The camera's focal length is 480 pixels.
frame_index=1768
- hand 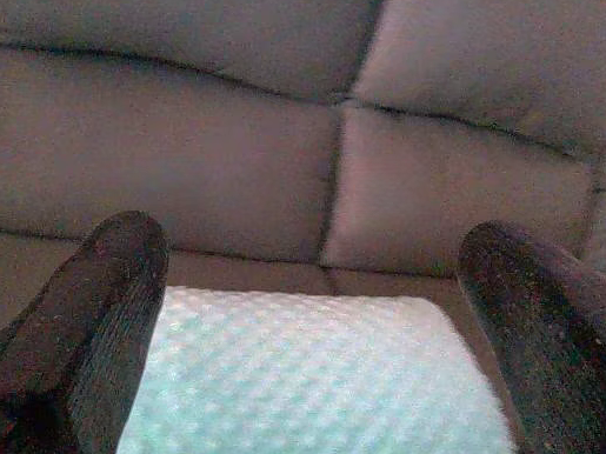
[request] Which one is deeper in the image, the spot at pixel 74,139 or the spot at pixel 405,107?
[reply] spot at pixel 405,107
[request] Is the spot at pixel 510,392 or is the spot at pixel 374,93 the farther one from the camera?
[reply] spot at pixel 374,93
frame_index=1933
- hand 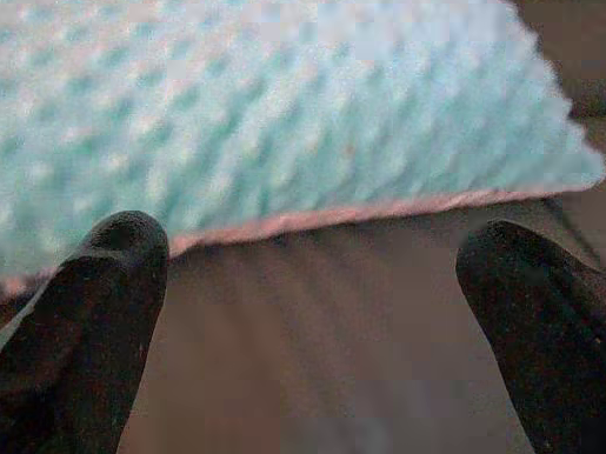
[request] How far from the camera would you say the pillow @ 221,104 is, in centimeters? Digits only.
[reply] 18.1
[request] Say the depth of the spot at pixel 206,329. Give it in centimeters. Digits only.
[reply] 19.4
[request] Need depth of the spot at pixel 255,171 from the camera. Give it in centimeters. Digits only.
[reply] 18.7
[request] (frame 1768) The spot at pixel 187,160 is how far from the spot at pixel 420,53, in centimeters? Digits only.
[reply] 37.8
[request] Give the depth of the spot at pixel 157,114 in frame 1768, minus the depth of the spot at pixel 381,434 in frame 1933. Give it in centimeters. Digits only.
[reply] 44.9
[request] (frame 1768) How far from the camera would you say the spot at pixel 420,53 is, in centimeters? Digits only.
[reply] 70.5
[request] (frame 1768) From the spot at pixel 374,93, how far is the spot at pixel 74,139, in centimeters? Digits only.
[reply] 44.4
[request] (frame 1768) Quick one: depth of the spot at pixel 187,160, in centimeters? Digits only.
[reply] 65.6
